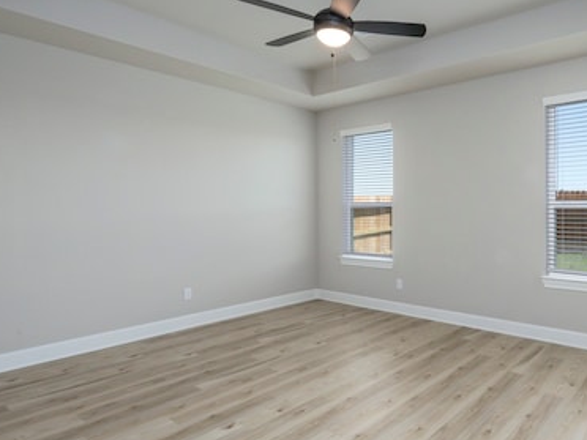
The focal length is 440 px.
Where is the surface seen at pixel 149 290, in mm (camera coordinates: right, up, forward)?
(-1392, -698, 4663)

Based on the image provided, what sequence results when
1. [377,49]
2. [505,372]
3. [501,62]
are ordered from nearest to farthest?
[505,372], [501,62], [377,49]

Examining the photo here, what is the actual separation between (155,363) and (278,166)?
2797 mm

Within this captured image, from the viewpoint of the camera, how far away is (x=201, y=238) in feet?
16.5

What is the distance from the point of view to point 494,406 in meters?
2.70

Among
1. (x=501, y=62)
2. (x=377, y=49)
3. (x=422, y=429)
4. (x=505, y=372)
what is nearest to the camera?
(x=422, y=429)

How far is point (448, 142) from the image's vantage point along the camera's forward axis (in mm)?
4618

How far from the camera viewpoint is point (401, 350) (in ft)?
12.6

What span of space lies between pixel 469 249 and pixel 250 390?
2.66m

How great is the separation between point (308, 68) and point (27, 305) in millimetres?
3677

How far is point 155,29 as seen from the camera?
4032 millimetres

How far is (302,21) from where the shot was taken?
395 cm

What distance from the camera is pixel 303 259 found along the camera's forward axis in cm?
606

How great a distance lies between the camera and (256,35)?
4296 millimetres

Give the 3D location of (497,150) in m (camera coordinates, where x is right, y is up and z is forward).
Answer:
(2.08, 0.70, 4.19)

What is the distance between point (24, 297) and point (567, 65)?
5102 millimetres

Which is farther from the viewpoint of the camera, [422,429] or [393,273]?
[393,273]

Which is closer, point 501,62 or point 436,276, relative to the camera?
point 501,62

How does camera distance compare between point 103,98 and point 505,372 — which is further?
point 103,98

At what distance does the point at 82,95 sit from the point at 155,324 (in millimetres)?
2270

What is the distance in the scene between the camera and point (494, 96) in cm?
419

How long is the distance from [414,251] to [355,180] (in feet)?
4.34

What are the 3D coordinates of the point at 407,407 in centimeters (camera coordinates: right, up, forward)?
(75, -120, 278)
